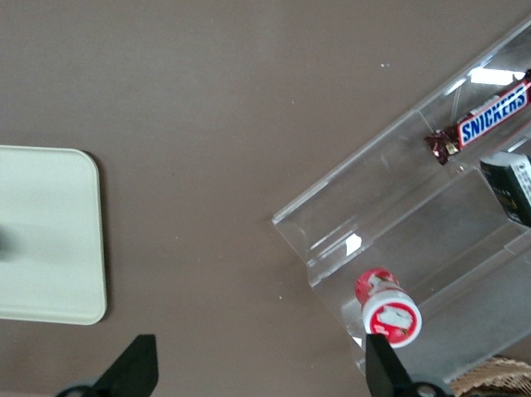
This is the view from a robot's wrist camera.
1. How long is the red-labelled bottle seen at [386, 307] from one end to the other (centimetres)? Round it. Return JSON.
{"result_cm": 9}
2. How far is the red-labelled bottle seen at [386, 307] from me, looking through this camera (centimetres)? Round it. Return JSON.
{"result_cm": 34}
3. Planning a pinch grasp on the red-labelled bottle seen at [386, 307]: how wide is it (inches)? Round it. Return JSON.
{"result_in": 2}
